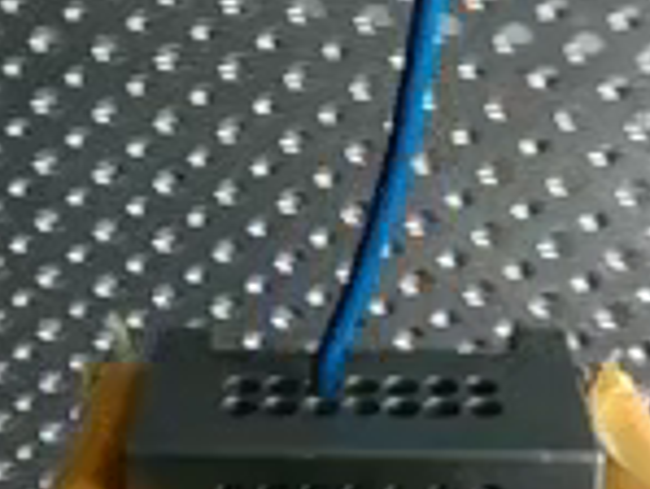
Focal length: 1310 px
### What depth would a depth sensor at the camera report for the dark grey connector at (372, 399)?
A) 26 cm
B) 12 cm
B

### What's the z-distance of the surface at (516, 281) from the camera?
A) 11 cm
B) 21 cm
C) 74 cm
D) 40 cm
D

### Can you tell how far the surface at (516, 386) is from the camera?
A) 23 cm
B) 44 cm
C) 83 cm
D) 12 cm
D

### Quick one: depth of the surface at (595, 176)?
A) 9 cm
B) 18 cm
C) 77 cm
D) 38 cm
D

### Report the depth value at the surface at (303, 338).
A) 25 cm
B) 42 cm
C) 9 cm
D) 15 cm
B

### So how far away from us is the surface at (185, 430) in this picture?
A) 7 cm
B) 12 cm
B

